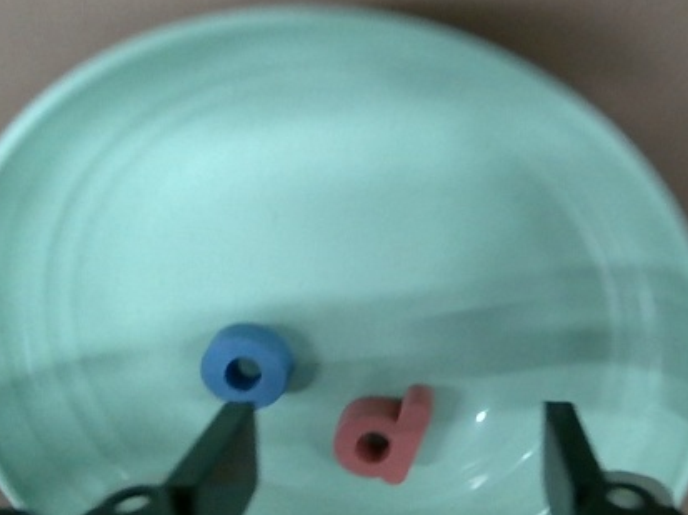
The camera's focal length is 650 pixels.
The alignment correction needed for the green plate seen at <335, 160> in the gripper's frame is 1.6 centimetres to the left and 6.8 centimetres up.
The forward distance from the fingertips along the tool axis to the green plate seen at <335, 160> is 0.7 centimetres.
